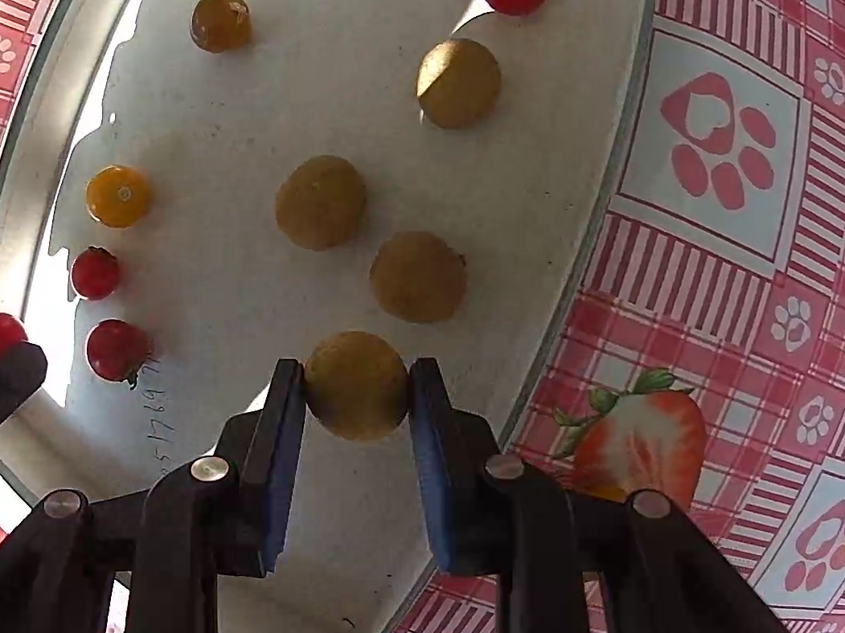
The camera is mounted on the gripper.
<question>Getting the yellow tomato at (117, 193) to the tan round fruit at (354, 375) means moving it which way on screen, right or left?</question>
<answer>right</answer>
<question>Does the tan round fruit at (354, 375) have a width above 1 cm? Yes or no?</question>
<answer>yes</answer>
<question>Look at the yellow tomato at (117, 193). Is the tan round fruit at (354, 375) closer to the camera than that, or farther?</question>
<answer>closer</answer>
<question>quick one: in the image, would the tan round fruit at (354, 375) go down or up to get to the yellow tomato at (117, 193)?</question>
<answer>up</answer>
